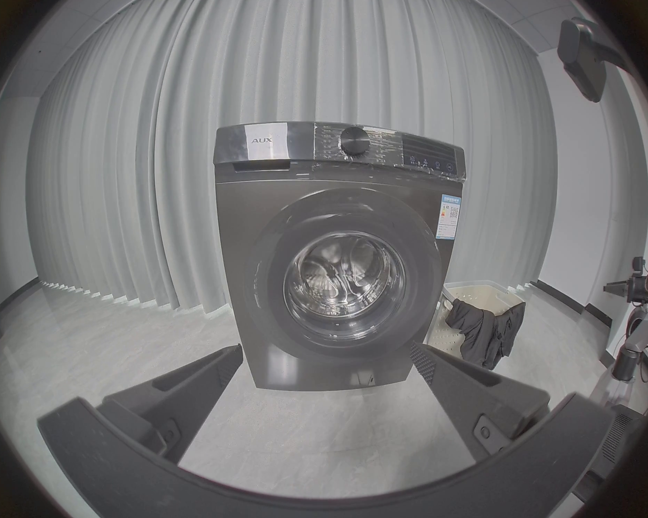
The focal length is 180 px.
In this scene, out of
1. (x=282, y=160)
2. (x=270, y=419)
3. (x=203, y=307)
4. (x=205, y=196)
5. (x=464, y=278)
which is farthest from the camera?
(x=464, y=278)

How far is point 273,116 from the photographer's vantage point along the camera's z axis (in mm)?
722

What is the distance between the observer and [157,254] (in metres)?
0.805

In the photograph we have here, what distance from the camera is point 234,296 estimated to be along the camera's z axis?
0.429 meters

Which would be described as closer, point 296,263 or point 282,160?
point 282,160

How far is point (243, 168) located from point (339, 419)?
2.595 ft

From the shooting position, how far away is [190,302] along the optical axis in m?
0.979

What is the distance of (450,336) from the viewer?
0.614 meters

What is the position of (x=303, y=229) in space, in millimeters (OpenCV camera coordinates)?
(-41, -59, 362)

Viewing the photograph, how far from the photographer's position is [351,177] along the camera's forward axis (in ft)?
1.136

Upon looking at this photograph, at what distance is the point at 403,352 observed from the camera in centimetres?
54.0

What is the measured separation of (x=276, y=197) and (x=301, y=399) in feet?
2.247

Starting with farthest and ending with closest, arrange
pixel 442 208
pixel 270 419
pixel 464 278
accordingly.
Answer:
1. pixel 464 278
2. pixel 270 419
3. pixel 442 208

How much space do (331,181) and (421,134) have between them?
855 millimetres

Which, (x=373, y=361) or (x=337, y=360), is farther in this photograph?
(x=373, y=361)

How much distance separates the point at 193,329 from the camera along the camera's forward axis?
0.842 metres

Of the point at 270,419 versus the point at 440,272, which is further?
the point at 270,419

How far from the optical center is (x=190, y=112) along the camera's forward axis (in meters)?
0.614

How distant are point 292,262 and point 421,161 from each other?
36.5 cm

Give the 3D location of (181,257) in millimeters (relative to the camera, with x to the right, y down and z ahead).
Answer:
(-837, -5, 892)

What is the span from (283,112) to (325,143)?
0.656 metres

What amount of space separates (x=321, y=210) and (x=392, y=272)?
0.778 feet

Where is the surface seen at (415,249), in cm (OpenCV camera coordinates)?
(20.5, -2.1, 38.0)
